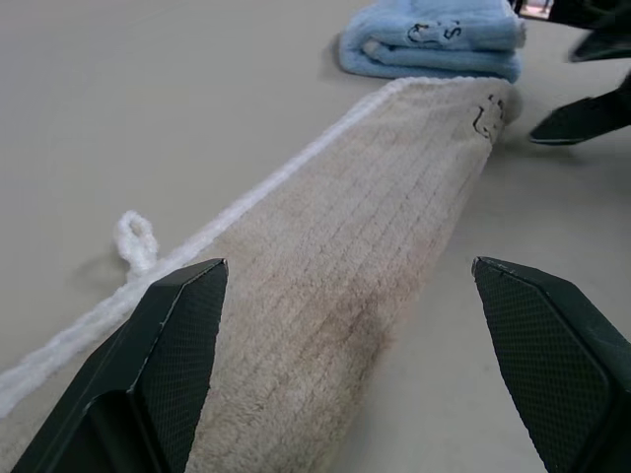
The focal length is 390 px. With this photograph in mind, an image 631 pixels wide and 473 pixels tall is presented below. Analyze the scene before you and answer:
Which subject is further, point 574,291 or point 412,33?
point 412,33

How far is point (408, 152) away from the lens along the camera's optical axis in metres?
0.239

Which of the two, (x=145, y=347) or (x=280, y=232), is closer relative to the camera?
(x=145, y=347)

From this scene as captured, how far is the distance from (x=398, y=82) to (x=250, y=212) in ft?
0.638

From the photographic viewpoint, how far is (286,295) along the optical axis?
14.8 cm

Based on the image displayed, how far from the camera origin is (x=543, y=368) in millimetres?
73

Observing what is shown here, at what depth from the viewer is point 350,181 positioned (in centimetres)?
21.5

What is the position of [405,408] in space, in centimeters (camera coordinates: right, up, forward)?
(3.1, -5.8, 13.0)

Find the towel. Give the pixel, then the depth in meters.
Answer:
[345, 226], 0.183 meters

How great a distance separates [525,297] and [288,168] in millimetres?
169

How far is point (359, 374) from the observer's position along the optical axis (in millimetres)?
132

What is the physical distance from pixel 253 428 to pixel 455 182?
167 millimetres

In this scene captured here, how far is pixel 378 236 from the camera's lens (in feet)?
0.586

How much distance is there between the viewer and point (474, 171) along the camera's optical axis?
22.9cm

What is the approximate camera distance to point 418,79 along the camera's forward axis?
31.7 centimetres

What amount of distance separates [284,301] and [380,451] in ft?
0.195

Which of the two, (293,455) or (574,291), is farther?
(293,455)

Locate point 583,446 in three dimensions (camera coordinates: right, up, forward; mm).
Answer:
(44, -34, 62)
